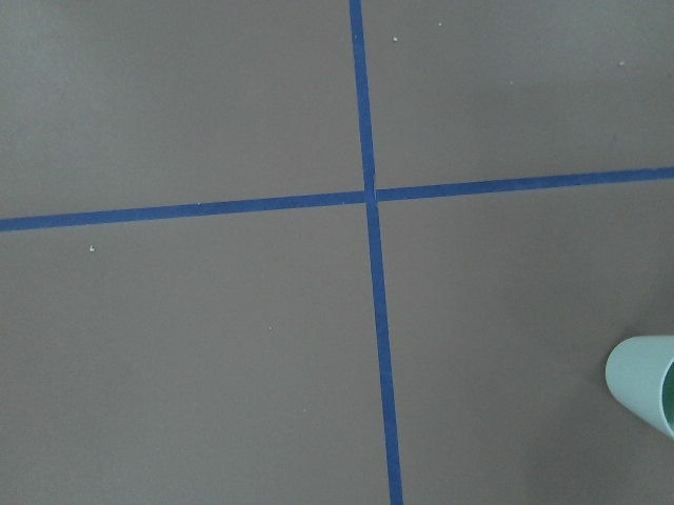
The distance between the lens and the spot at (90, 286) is 38.5 cm.
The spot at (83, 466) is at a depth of 37.7 cm.
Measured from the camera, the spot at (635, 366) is 34.4 cm away.
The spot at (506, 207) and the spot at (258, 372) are 23.8 cm apart.
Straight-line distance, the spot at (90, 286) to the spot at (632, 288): 43.2 cm.
